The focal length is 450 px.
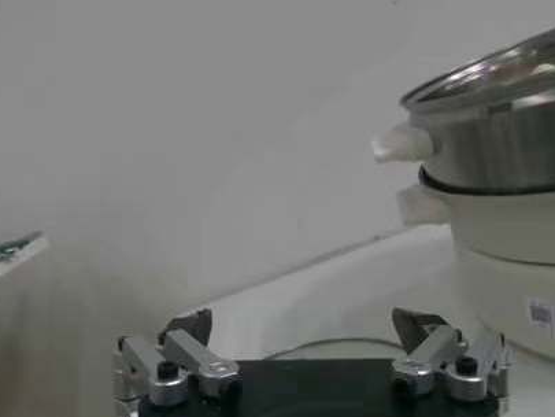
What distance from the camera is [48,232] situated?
0.748 metres

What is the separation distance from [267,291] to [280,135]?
0.791 feet

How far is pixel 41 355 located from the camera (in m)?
0.811

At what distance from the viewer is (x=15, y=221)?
0.745m

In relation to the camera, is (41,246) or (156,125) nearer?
(41,246)

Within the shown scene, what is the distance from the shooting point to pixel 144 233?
2.438 ft

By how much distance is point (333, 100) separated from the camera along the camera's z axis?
0.677 m

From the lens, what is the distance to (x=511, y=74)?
0.478m

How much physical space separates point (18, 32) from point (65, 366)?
56.8cm

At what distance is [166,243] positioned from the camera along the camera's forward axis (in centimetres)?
74.6

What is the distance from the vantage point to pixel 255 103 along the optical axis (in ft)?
2.237

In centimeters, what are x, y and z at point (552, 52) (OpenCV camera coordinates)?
(28.7, -16.2, 47.1)

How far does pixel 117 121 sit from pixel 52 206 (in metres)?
0.182

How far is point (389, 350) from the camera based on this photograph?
1.441ft

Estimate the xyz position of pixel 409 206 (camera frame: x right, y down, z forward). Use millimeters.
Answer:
(115, -2, 397)

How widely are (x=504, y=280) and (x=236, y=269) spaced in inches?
19.00

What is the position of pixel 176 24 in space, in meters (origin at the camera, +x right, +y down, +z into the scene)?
(-0.148, -0.267, 0.658)

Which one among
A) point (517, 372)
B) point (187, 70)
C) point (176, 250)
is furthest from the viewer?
point (176, 250)

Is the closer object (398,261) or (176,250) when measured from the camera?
(398,261)

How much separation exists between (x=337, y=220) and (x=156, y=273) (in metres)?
0.315

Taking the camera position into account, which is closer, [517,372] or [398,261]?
[517,372]

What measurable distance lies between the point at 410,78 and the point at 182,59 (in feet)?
1.101

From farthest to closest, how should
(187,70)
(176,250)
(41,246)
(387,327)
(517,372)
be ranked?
(176,250) → (187,70) → (41,246) → (387,327) → (517,372)
